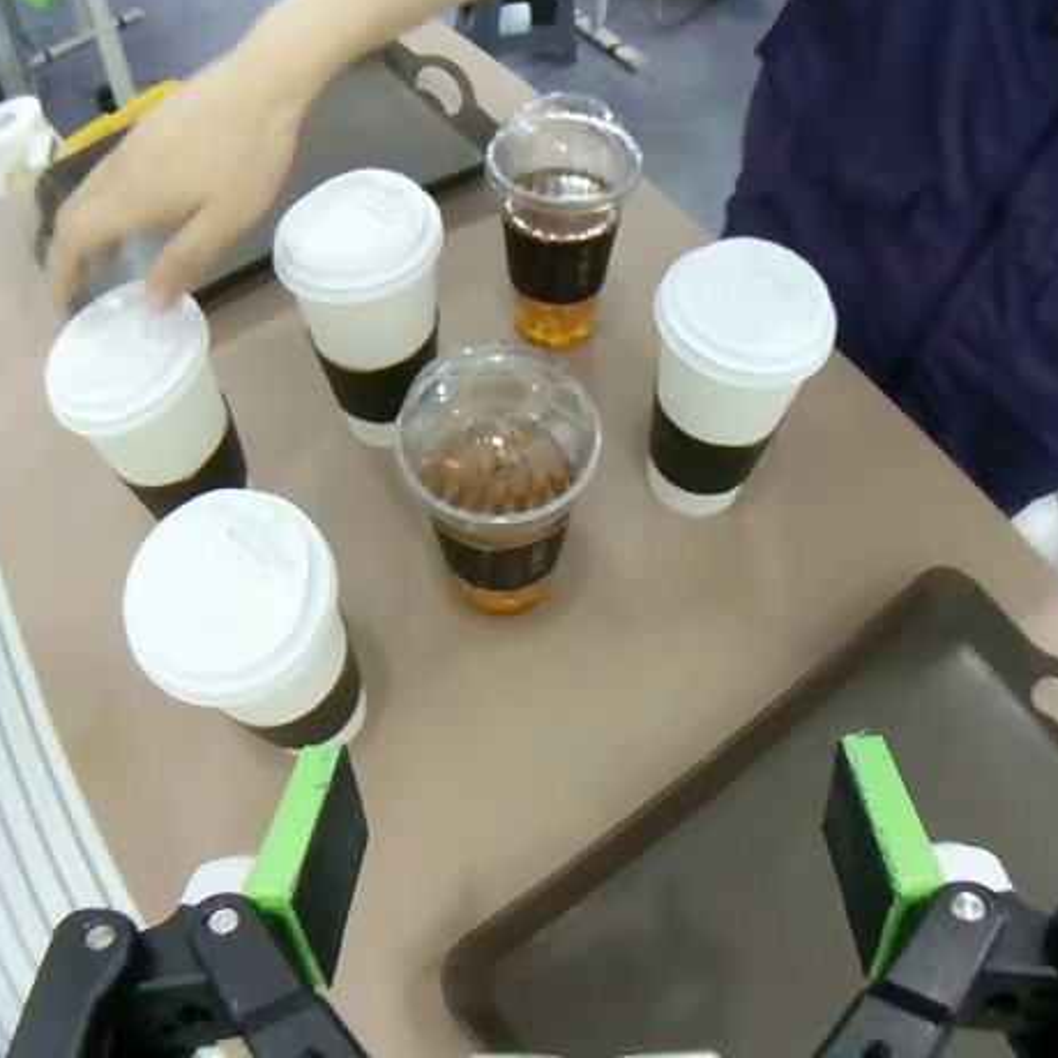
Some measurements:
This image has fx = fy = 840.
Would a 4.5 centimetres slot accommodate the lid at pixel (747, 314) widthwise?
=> No.
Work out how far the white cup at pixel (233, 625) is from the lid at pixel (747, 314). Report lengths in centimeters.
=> ~26.6 centimetres.
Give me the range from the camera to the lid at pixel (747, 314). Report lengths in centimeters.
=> ~38.6 centimetres.
